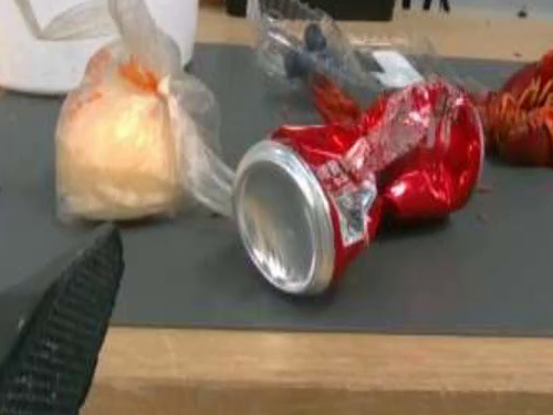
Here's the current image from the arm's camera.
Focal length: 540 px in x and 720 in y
Work out how far the crushed red can at (358, 185) is from the camera's viewpoint.
[1] 0.338 m
[2] 0.499 m
[3] 0.229 m
[3]
Range to pixel (223, 200)?
[1] 0.140 m
[2] 0.279 m
[3] 0.558 m
[4] 0.070 m
[2]
Which sits in front relative to the camera, pixel (480, 345) or pixel (43, 227)?
[1] pixel (43, 227)
[2] pixel (480, 345)
[2]
From this vantage point, how far off is pixel (279, 292)?
[1] 0.170 m
[2] 0.362 m
[3] 0.248 m
[4] 0.116 m
[3]
If I'm looking through this camera, how far away is pixel (403, 397)?
[1] 0.845 m
[2] 1.691 m
[3] 0.422 m
[4] 0.211 m
[4]
